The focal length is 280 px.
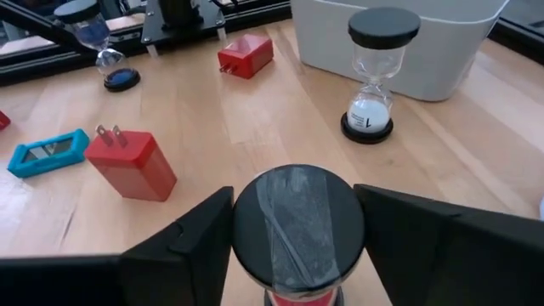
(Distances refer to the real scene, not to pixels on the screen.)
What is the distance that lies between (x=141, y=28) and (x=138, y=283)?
50.1 cm

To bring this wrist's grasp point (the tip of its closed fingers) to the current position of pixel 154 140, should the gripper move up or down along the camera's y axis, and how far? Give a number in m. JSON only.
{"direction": "up", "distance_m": 0.027}

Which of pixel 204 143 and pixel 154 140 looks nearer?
pixel 154 140

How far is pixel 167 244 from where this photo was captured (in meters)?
0.06

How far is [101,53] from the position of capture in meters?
0.34

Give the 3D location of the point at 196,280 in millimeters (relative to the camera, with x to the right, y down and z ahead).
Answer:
(-17, 30, 65)

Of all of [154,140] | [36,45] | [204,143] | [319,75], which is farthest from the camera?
[36,45]

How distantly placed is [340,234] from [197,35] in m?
0.40

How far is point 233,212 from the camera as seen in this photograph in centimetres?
9.9

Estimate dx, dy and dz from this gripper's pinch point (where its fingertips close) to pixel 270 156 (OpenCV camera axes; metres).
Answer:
(-0.011, -0.014, 0.141)

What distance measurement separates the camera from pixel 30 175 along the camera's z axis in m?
0.27

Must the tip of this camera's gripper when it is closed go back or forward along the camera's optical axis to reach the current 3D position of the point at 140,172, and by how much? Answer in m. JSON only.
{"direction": "forward", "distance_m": 0.092}

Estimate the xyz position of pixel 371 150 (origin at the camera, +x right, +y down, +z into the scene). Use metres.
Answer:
(0.087, -0.001, 0.241)

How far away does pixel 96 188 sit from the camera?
0.25 m

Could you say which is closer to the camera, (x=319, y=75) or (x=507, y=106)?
(x=507, y=106)

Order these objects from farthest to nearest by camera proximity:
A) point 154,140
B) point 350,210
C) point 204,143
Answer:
point 204,143 → point 154,140 → point 350,210

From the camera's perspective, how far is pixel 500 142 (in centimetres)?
23.0

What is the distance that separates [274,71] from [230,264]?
9.37 inches

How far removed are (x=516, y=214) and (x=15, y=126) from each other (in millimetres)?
504

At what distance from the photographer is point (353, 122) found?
24.7 cm

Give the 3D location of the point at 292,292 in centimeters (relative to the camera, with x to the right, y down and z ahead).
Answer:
(0.7, 4.2, 8.2)

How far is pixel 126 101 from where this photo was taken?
1.116ft

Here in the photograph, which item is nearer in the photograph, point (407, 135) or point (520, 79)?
point (407, 135)

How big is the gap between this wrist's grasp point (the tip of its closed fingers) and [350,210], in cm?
2.3

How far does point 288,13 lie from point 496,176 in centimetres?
36.5

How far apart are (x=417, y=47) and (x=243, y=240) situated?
235 millimetres

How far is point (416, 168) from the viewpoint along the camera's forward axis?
222mm
